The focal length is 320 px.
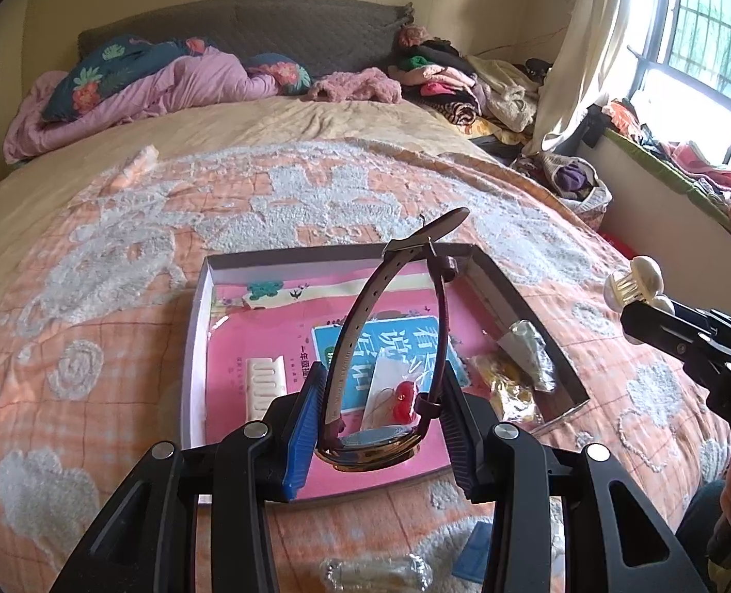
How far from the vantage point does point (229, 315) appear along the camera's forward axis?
278 millimetres

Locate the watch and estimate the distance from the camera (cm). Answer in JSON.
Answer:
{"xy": [375, 441], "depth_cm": 10.5}

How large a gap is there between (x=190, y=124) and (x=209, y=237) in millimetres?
767

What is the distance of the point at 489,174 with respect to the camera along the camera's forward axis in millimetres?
687

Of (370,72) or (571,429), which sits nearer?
(571,429)

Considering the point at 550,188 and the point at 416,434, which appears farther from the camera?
the point at 550,188

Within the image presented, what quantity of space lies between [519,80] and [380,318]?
187.2 centimetres

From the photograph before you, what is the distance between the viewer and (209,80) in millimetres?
964

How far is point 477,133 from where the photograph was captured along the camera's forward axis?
143.4 cm

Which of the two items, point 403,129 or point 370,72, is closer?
point 403,129

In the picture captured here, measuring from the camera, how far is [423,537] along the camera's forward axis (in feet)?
0.537

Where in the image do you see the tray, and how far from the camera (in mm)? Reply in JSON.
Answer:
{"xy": [199, 338], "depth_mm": 232}

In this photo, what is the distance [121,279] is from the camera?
28.5cm

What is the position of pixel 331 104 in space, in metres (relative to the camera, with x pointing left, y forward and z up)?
(0.139, 1.081, 0.750)

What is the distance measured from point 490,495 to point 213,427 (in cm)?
20.3

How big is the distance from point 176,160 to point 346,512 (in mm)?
702

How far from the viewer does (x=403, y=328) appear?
29.1 centimetres

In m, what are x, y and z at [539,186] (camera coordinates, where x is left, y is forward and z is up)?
(-0.399, 0.625, 0.256)

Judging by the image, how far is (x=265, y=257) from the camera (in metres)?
0.304
